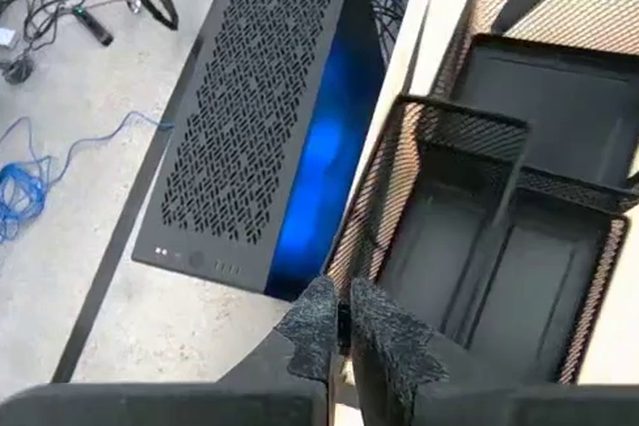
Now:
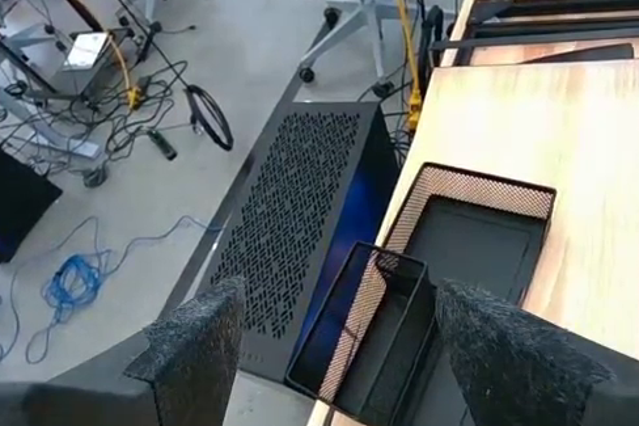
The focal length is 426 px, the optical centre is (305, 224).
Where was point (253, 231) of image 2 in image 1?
[213, 119]
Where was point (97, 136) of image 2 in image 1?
[10, 20]
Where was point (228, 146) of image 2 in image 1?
[173, 23]
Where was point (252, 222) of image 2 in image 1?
[210, 108]
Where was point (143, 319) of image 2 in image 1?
[100, 230]
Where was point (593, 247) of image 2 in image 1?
out of view
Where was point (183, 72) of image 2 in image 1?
out of view
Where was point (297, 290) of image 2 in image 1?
[273, 186]
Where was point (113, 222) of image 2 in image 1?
[48, 123]
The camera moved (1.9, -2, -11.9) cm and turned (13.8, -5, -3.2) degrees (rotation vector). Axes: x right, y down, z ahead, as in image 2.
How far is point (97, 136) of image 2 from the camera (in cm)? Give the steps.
Same point in image 1: (10, 20)
Lens distortion: small
Corrected for the turn = (10, 20) rotated by (-13.8, 5, 3.2) degrees = (90, 129)
Disparity in x = 90 − 97 = -7 px, too small to triangulate
Depth ≈ 225.4 cm
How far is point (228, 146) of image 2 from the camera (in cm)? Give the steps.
Same point in image 1: (173, 23)
Lens distortion: small
Corrected for the turn = (173, 23) rotated by (-13.8, 5, 3.2) degrees = (229, 135)
Disparity in y = 135 − 146 = -11 px
Pixels from centre = 135 − 224 = -89 px
Depth = (focal length × move down − pixels from centre × move ahead) / disparity = (426 × (-2) − (-89) × (-11.9)) / (-11) = (-852 − 1059.1) / (-11) = -1911.1 / (-11) = 173.7 cm
